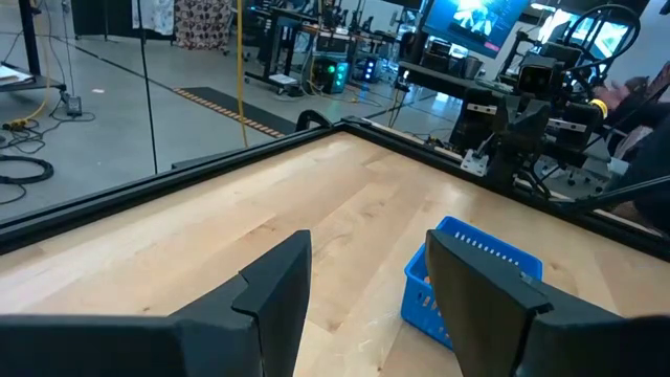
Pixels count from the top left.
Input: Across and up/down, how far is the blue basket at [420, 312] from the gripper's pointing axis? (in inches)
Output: right by 2.4in / down by 5.8in
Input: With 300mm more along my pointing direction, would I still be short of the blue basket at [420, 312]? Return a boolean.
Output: false
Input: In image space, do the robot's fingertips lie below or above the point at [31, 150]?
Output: below
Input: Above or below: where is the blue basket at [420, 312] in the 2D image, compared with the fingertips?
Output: below
